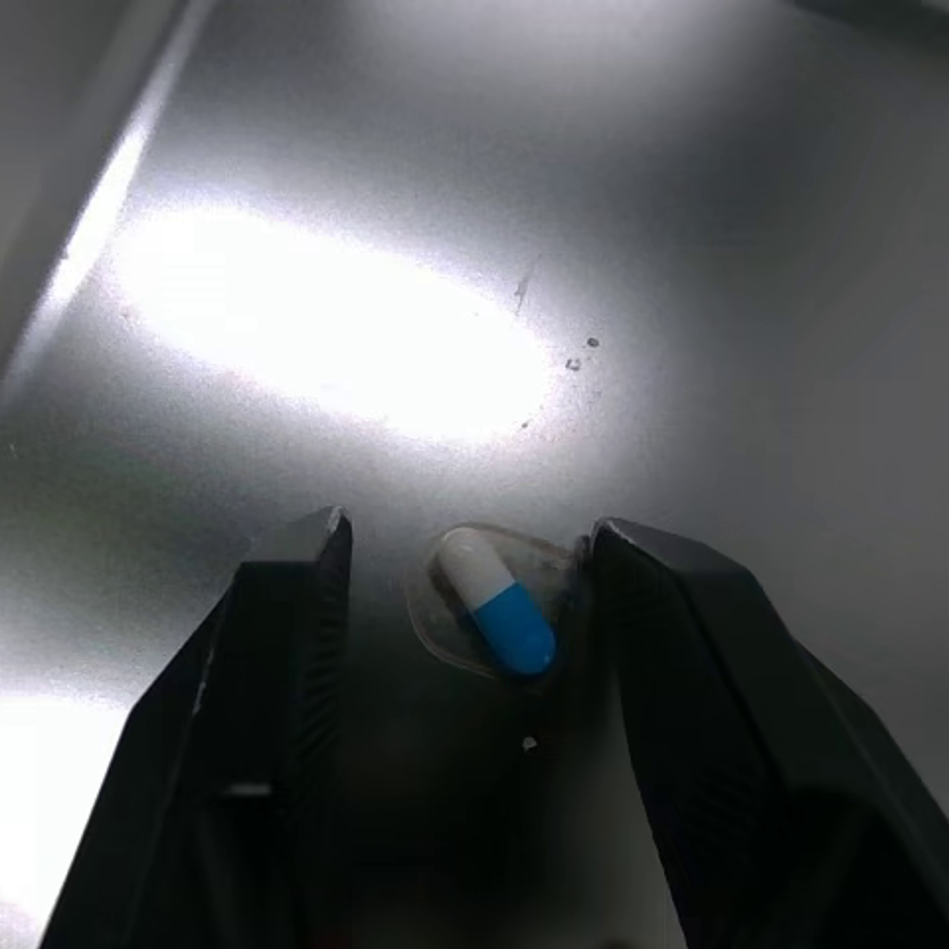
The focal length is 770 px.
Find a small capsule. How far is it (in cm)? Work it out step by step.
Pixel: (509, 621)
Edges: (450, 533), (542, 671)
Span in the image = sqrt((542 - 450)^2 + (671 - 533)^2) = 166 px
Actual span ≈ 2.1 cm
Distance = focal length * actual span / span in the image = 770 * 2.1 / 166 = 9.7 cm
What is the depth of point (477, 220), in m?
0.115
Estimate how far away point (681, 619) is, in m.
0.071
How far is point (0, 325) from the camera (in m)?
0.104
